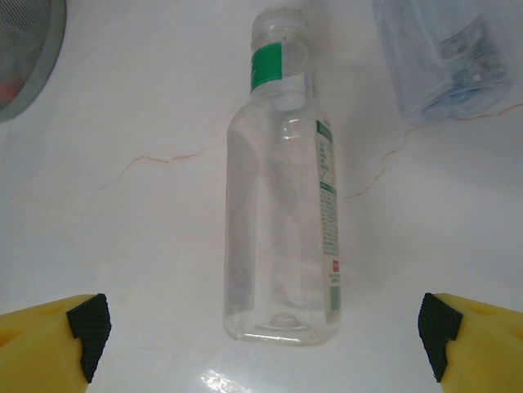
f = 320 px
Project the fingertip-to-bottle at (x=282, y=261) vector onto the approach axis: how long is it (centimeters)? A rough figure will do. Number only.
6
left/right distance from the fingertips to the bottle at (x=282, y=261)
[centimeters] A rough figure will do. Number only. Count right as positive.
+1
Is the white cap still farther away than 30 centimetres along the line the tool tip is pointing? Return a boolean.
False
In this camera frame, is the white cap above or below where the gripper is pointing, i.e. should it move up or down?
up
